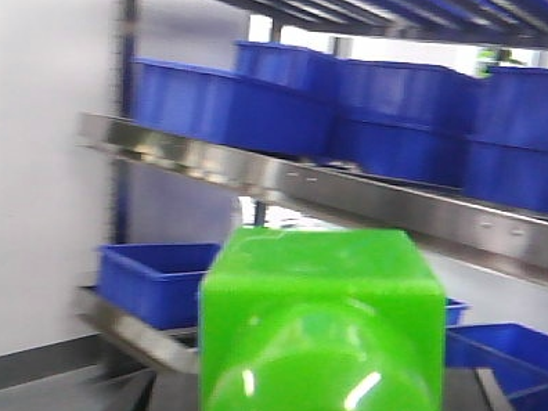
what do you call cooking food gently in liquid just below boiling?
simmering
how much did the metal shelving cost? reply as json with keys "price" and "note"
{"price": null, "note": "can't tell the cost from a photo"}
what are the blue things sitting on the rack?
plastic storage bins
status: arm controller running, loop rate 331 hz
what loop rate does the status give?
331 hz
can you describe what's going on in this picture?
a bright green, glossy block fills the lower middle of the view, close to the camera. behind it is a metal rack holding a bunch of blue plastic bins on different levels. there's a plain pale wall off to the left.
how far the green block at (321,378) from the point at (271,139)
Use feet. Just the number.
5.6
